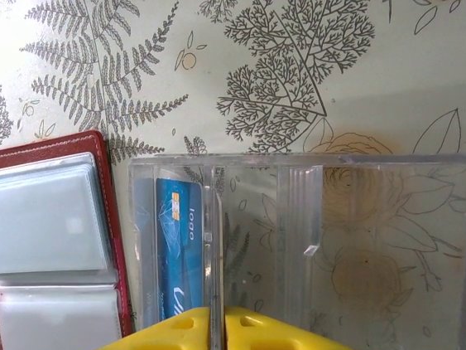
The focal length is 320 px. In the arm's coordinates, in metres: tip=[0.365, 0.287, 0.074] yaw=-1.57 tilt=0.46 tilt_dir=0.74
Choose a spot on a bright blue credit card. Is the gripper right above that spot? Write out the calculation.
Bright blue credit card: pixel (180, 201)
Going straight down, the gripper lands at: (256, 262)
Gap right in the picture ≈ -0.023 m
Gap up in the picture ≈ 0.031 m
Picture right, in the arm's axes = (cos(yaw), sin(yaw)) = (cos(-1.57), sin(-1.57)) = (0.001, -1.000)
Picture up, in the arm's axes = (-sin(yaw), cos(yaw)) = (1.000, 0.001)
Move = gap right × picture right + gap up × picture up = -0.023 × (0.001, -1.000) + 0.031 × (1.000, 0.001) = (0.031, 0.023) m
Goal = tip + move = (0.365, 0.287) + (0.031, 0.023) = (0.396, 0.310) m
Length of the move = √(0.031² + 0.023²) = 0.039 m
Lined up (within 0.02 m)? 0.039 ≥ 0.02, so no
